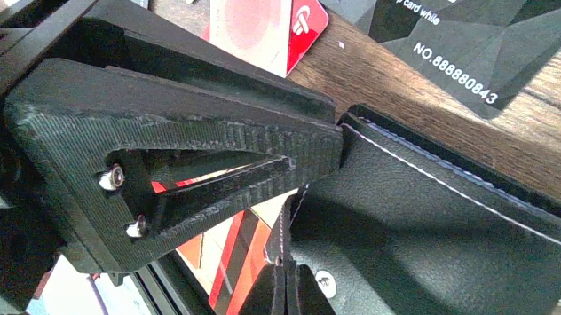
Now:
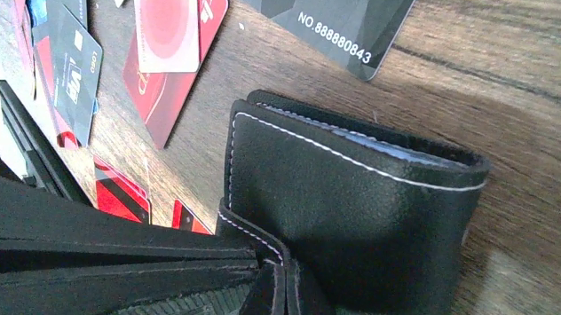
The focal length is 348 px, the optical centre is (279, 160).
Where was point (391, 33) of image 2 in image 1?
[525, 79]
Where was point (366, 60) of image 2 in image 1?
[490, 101]
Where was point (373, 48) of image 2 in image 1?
[500, 90]
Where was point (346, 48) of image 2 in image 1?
[468, 86]
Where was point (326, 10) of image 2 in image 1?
[449, 45]
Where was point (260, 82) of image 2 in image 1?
[357, 103]
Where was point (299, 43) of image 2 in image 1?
[411, 71]
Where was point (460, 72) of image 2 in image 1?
out of view
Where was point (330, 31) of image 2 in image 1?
[451, 66]
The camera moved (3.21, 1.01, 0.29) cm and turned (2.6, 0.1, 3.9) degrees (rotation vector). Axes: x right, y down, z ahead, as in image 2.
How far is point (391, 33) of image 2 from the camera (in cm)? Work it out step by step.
Match in image 1: (525, 79)
Lens distortion: small
With the camera's turn undone = (525, 79) rotated by (-2.6, -0.1, -3.9) degrees = (516, 79)
Parallax in x = 516 - 391 = 125 px
Pixels from centre = 516 - 279 = 237 px
Depth = (focal length * move right - pixels from centre * move ahead) / parallax = (348 * 3.21 - 237 * 0.29) / 125 = (1117.08 - 68.73) / 125 = 1048.35 / 125 = 8.4 cm
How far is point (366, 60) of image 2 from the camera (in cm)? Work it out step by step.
Match in image 1: (490, 101)
Lens distortion: small
With the camera's turn undone = (490, 101) rotated by (-2.6, -0.1, -3.9) degrees = (484, 103)
Parallax in x = 484 - 366 = 118 px
Pixels from centre = 484 - 279 = 205 px
Depth = (focal length * move right - pixels from centre * move ahead) / parallax = (348 * 3.21 - 205 * 0.29) / 118 = (1117.08 - 59.45) / 118 = 1057.63 / 118 = 9.0 cm
